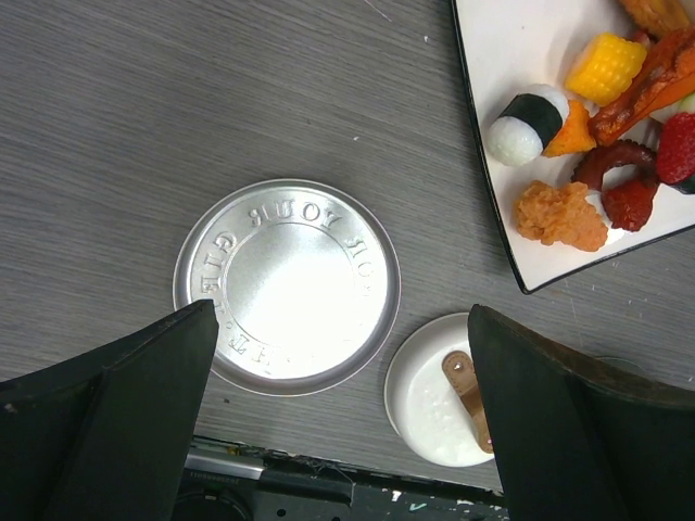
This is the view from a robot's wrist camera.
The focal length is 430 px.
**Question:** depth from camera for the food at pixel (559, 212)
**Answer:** Around 23.9 cm.

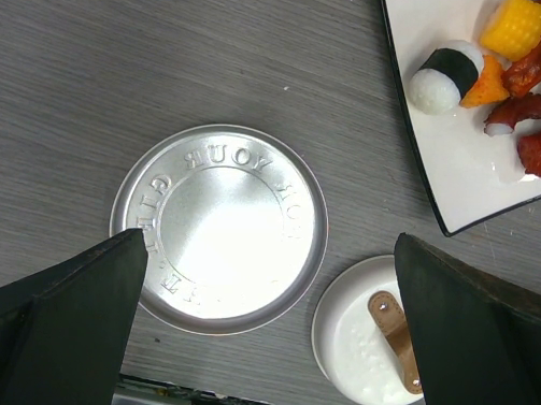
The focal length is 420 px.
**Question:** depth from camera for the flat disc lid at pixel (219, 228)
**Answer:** Around 28.1 cm.

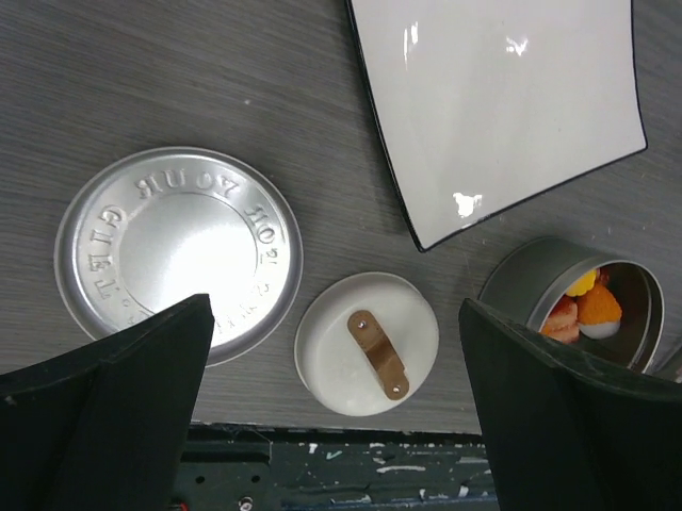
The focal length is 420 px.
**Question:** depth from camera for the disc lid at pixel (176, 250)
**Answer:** Around 25.4 cm.

